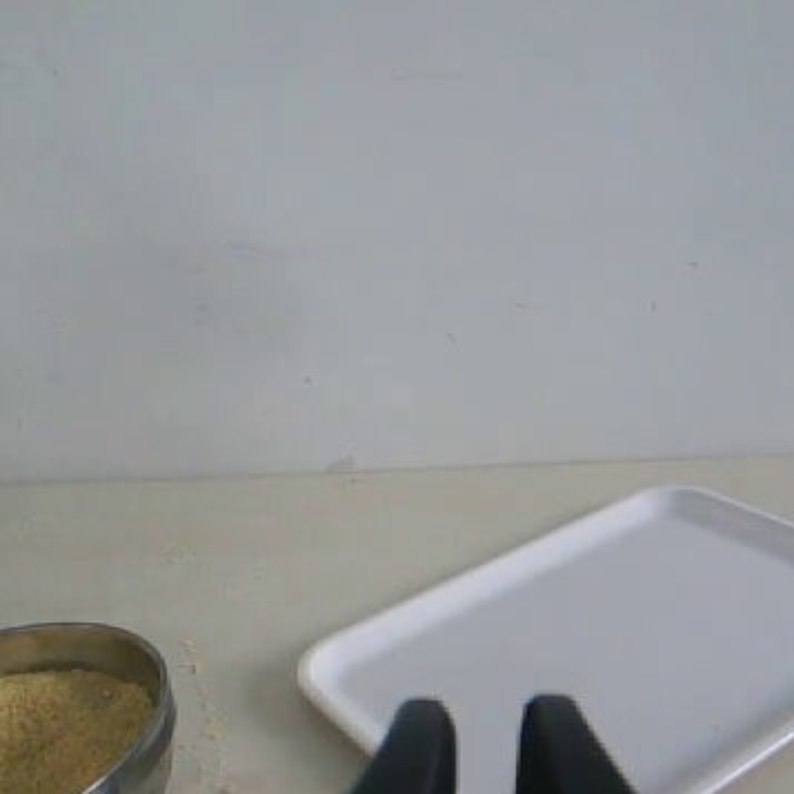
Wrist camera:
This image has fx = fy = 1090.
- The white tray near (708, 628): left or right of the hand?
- Right, no doubt.
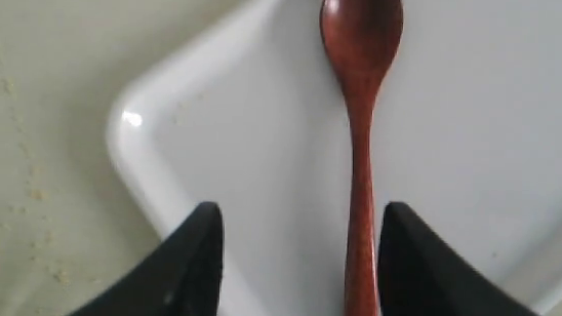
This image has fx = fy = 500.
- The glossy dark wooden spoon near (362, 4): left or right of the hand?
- Right, no doubt.
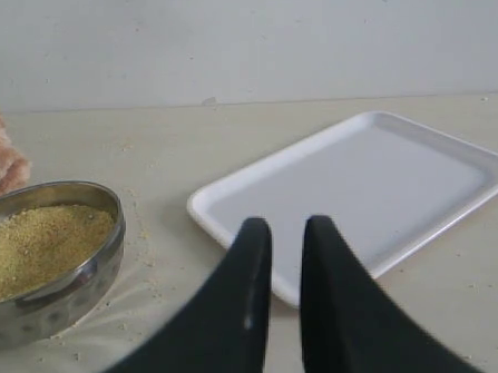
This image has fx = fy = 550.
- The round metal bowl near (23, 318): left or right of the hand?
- Left, no doubt.
